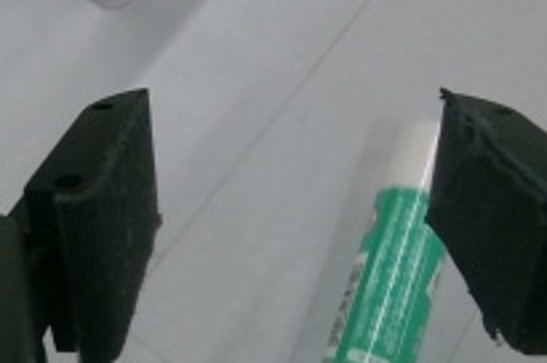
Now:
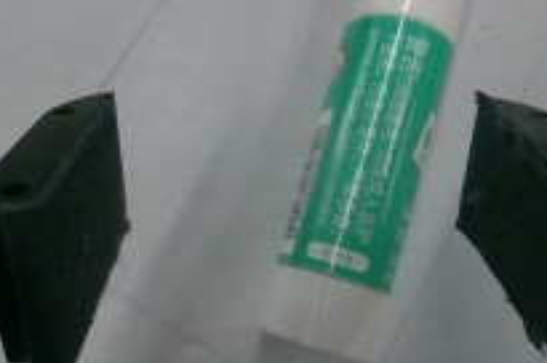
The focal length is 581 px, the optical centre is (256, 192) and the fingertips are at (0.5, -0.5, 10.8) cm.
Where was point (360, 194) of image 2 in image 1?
[387, 316]
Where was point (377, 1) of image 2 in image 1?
[402, 178]
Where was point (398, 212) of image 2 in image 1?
[415, 331]
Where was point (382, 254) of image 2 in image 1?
out of view
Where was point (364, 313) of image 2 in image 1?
out of view
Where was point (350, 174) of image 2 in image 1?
[380, 301]
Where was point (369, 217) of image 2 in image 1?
[393, 333]
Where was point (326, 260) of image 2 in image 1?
out of view
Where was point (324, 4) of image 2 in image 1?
[360, 172]
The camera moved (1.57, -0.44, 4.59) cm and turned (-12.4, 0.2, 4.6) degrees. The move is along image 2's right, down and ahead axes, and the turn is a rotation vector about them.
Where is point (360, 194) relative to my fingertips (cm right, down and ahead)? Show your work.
In image 1: (387, 316)
Lens distortion: small
Corrected for the turn = (387, 316) rotated by (12.4, -0.2, -4.6) degrees = (387, 178)
Disparity in x = 387 - 360 = 27 px
Pixels from centre = 387 - 256 = 131 px
Depth = (focal length × move right - pixels from centre × move ahead) / disparity = (581 × 1.57 - 131 × 4.59) / 27 = (912.17 - 601.29) / 27 = 310.88 / 27 = 11.5 cm
Right of the camera = (x - centre x) × depth / focal length = (360 - 256) × 11.5 / 581 = 2.1 cm
Down from the camera = (y - centre y) × depth / focal length = (194 - 192) × 11.5 / 581 = 0.0 cm
From the fingertips = (right, down, depth) - fingertips = (2.1, 0.0, 11.5) - (0.5, -0.5, 10.8) = (1.6, 0.5, 0.7) cm
Is that point where the fingertips would close? maybe
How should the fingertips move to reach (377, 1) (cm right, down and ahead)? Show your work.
In image 1: (402, 178)
Lens distortion: small
Corrected for the turn = (402, 178) rotated by (12.4, -0.2, -4.6) degrees = (398, 38)
Disparity in y = 38 - 1 = 37 px
Pixels from centre = 38 - 192 = -154 px
Depth = (focal length × move down - pixels from centre × move ahead) / disparity = (581 × (-0.44) - (-154) × 4.59) / 37 = (-255.64 - (-706.86)) / 37 = 451.22 / 37 = 12.2 cm
Right of the camera = (x - centre x) × depth / focal length = (377 - 256) × 12.2 / 581 = 2.5 cm
Down from the camera = (y - centre y) × depth / focal length = (1 - 192) × 12.2 / 581 = -4.0 cm
From the fingertips = (right, down, depth) - fingertips = (2.5, -4.0, 12.2) - (0.5, -0.5, 10.8) = (2.0, -3.5, 1.4) cm
Is that point where the fingertips would close? no
